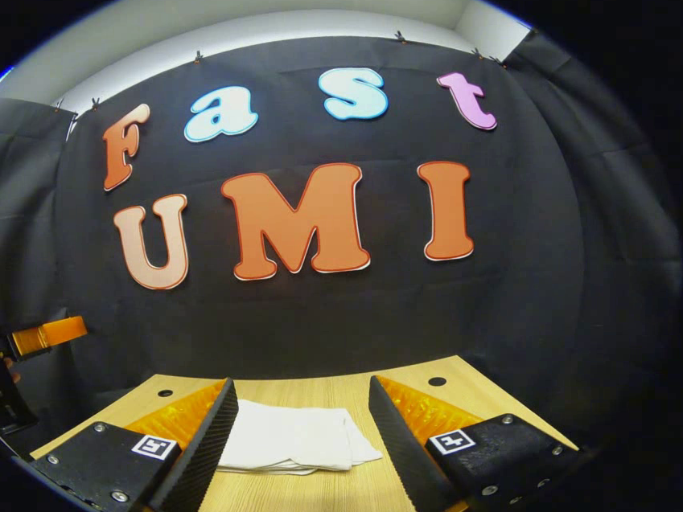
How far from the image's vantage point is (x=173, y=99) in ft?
1.762

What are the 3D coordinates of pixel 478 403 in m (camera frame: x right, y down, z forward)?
(0.332, 0.363, 0.432)

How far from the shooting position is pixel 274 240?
2.032 feet

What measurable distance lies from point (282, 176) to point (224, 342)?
55.4cm

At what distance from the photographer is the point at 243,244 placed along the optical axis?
0.620 m

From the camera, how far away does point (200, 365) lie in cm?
65.1

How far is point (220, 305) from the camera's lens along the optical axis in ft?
2.106

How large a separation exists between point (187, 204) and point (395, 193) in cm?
55.5

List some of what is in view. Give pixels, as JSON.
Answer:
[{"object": "black cloth wall", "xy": [544, 296]}, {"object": "pale wooden tabletop", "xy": [310, 505]}]

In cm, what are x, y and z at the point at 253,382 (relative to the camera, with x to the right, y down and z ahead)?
(-25.5, 43.7, 66.1)

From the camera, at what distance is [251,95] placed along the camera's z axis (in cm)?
56.8

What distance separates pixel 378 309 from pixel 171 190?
0.686 meters

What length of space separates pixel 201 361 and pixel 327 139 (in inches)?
32.35

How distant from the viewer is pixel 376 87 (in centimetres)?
58.2

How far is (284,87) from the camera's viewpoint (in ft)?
1.883
